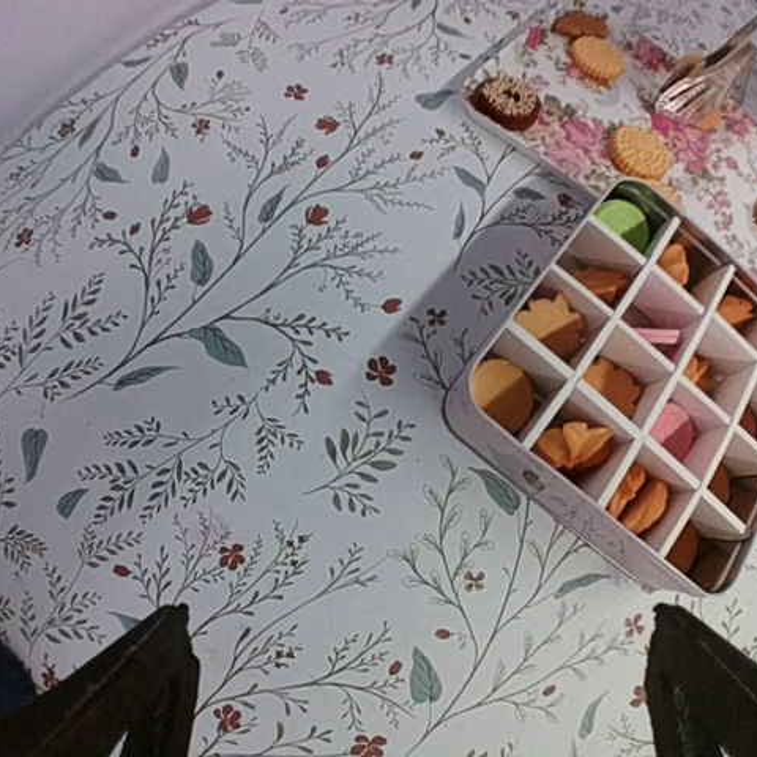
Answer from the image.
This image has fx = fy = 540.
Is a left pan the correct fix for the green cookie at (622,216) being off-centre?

no

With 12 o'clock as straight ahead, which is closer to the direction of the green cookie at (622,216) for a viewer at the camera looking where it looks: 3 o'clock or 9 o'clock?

3 o'clock

